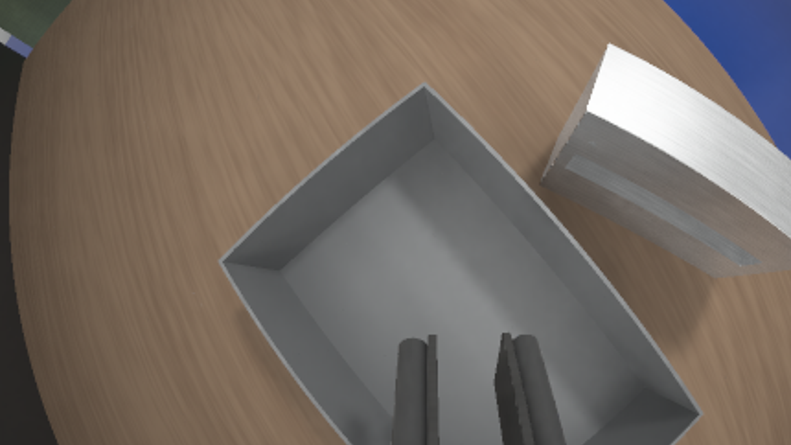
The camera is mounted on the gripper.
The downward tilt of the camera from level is 75°.
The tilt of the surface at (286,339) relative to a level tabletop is 90°.
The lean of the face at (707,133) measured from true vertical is 90°.
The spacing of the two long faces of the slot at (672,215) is 0.024 m.
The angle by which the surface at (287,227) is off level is 90°.
